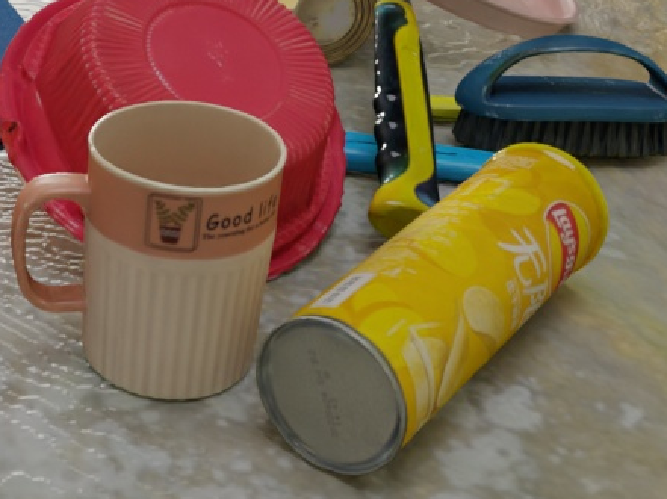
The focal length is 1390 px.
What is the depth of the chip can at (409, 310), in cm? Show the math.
Edge pixels: (287, 444), (585, 166)
True size across the line of sight ~ 18.4 cm
Size in the image = sqrt((585 - 287)**2 + (444 - 166)**2) = 408 px
Distance from the camera = focal length * true size / size in the image = 1390 * 18.4 / 408 = 62.7 cm
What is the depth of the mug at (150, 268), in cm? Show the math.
Edge pixels: (155, 101), (157, 400)
True size across the line of sight ~ 13.0 cm
Size in the image = sqrt((157 - 155)**2 + (400 - 101)**2) = 299 px
Distance from the camera = focal length * true size / size in the image = 1390 * 13.0 / 299 = 60.4 cm
